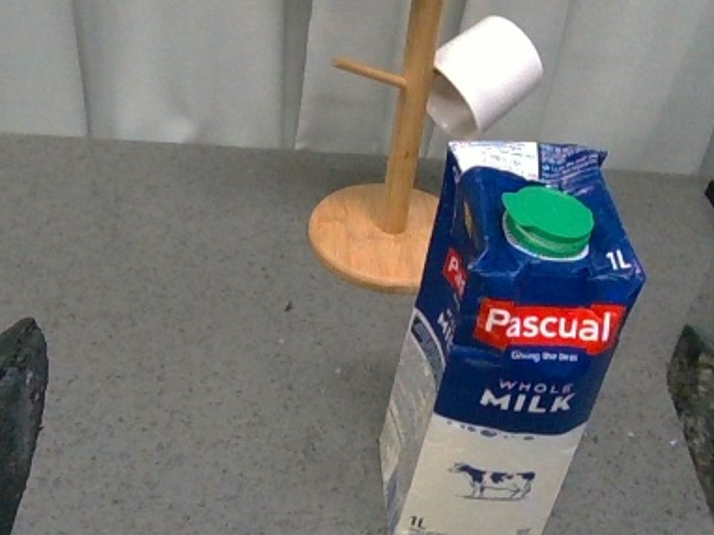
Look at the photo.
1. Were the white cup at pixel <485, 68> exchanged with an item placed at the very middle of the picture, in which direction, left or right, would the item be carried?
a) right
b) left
a
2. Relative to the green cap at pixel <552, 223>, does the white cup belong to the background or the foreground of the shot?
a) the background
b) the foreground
a
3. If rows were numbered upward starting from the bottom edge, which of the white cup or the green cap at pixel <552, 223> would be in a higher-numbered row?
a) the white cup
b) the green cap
a
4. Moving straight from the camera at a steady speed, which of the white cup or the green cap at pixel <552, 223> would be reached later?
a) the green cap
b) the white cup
b
